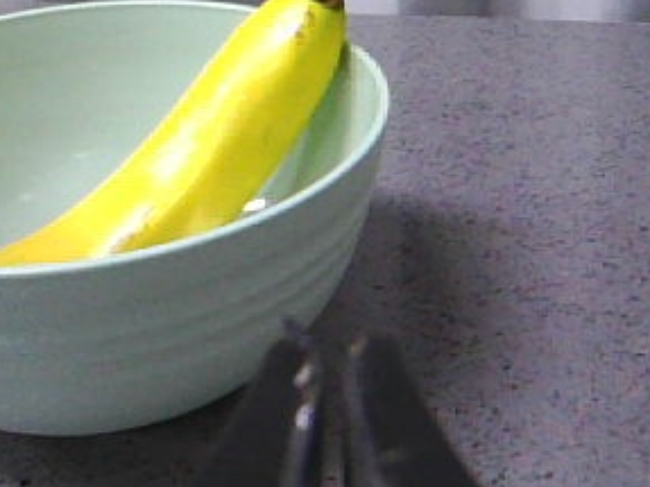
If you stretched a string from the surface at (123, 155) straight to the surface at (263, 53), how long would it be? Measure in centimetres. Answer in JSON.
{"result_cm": 9.8}

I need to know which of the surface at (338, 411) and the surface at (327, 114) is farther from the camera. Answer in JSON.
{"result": "surface at (327, 114)"}

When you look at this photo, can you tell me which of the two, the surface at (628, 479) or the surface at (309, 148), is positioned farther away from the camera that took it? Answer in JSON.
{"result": "surface at (309, 148)"}

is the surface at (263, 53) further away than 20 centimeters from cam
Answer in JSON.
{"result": true}

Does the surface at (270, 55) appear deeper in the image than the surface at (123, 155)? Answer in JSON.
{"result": false}

